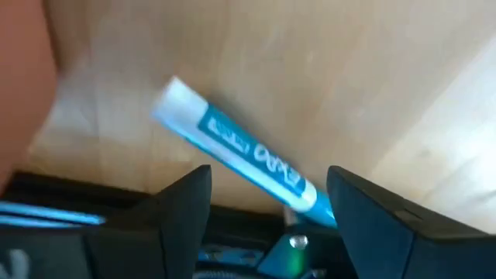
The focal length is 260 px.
In the camera's picture, would you move the gripper up or down to point at the white-and-blue marker?

up

Test item: indicate whether the white-and-blue marker is located left or right of the gripper.

left

